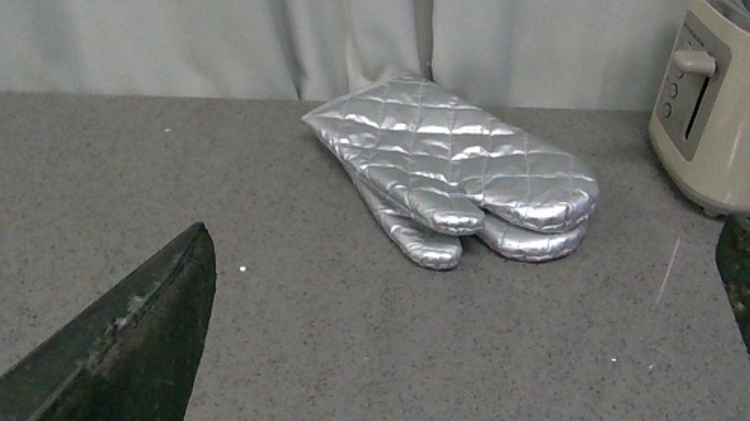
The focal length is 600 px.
Distance between end-effector fingertips and the silver oven mitt @ (430,162)?
[A] 23 centimetres
[B] 44 centimetres
B
